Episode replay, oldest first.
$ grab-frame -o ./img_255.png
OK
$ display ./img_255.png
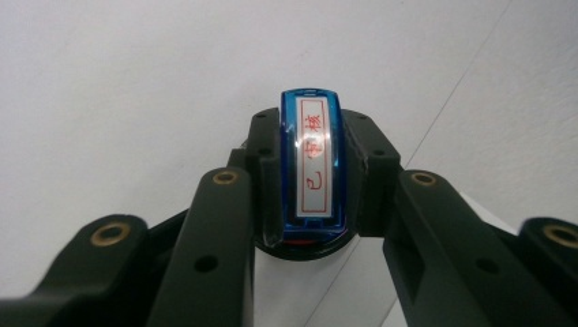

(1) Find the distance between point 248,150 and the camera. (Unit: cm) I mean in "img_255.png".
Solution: That's 8.9 cm.
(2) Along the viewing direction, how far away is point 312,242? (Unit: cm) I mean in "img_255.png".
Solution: Estimated at 12.5 cm.
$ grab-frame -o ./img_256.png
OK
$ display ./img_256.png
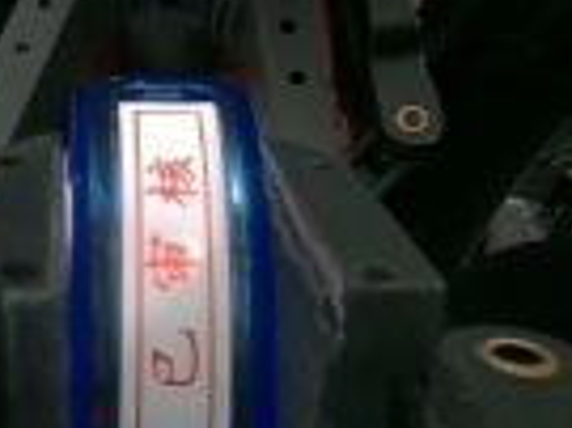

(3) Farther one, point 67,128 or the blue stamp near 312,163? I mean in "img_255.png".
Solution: It's point 67,128.
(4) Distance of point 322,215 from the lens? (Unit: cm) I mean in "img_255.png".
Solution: 10.2 cm from the camera.
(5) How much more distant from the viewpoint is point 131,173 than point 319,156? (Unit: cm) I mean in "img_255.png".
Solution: Close to 4.7 cm.
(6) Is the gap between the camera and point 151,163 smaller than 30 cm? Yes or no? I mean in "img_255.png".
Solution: Yes
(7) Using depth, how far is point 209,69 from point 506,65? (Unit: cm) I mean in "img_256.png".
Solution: That's roughly 21.4 cm.
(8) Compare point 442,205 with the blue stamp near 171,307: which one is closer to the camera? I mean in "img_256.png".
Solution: Closer: the blue stamp near 171,307
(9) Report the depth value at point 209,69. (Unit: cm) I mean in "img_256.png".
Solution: Roughly 19.8 cm.
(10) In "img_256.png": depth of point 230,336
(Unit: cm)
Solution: The depth is 9.9 cm.
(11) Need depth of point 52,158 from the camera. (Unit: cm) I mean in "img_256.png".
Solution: Looks like 10.8 cm.
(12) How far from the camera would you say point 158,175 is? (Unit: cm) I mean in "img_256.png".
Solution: The camera is 10.4 cm from point 158,175.
